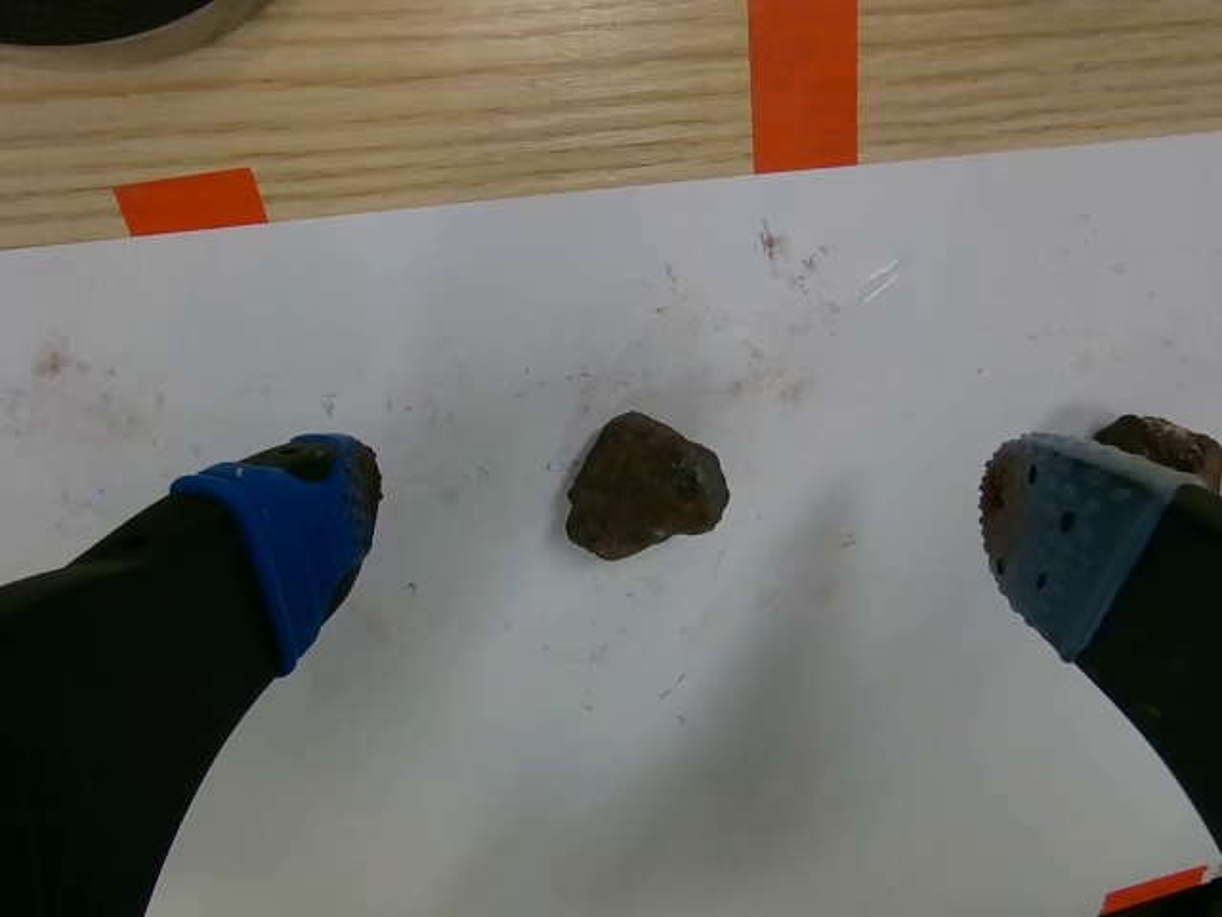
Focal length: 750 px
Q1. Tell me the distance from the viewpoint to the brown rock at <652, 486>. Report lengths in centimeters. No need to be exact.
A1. roughly 13 centimeters

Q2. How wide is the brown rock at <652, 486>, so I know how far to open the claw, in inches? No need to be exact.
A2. roughly 1 inch

